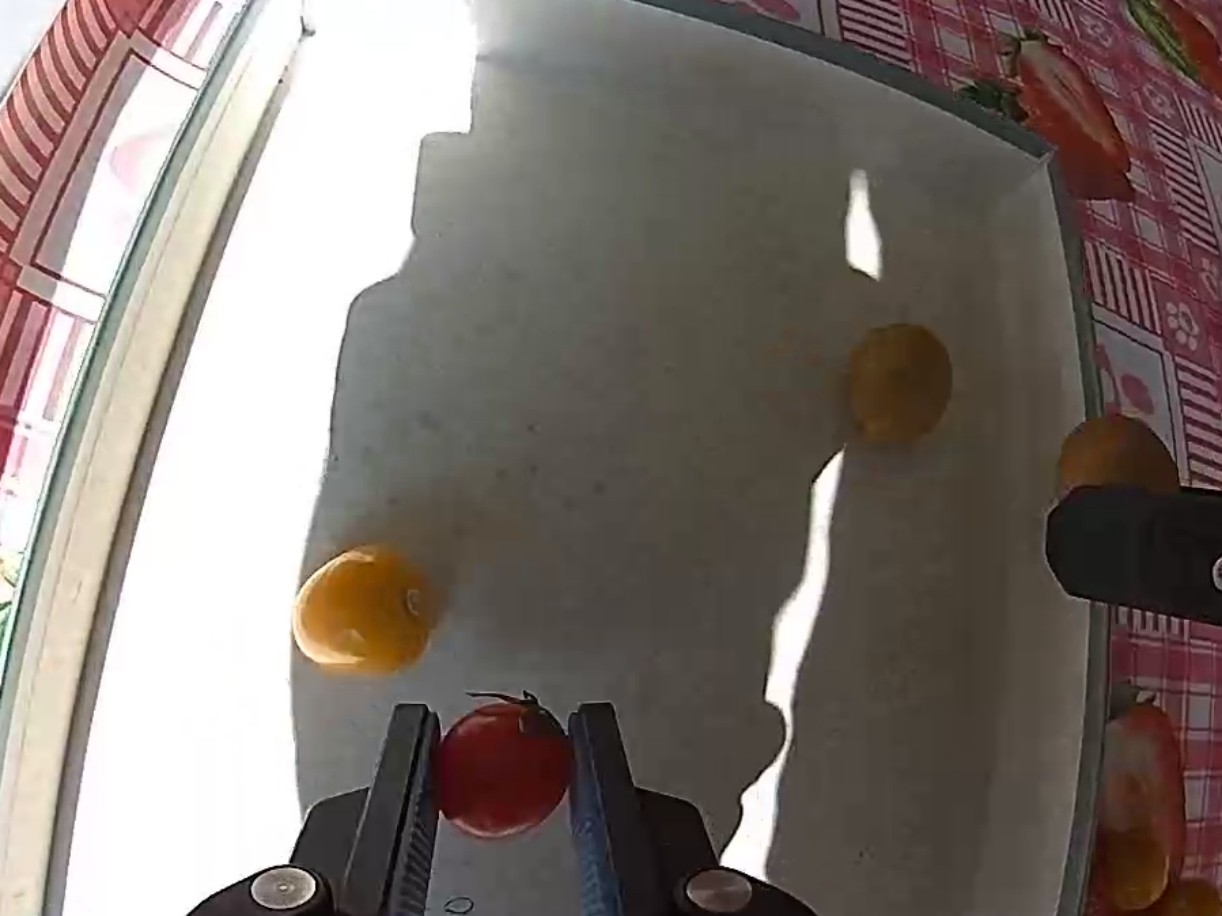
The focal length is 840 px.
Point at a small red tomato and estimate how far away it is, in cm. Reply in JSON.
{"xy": [507, 753], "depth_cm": 11.7}
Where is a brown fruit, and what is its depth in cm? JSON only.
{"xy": [900, 367], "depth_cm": 16.7}
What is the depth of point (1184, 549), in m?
0.101
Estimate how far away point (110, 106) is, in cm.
16.6
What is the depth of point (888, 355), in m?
0.168
